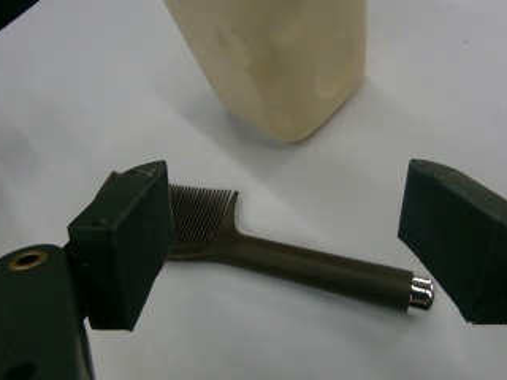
- the handle at pixel [371, 282] camera distance (inches): 6
- the handle at pixel [371, 282] maximum length (inches): 4
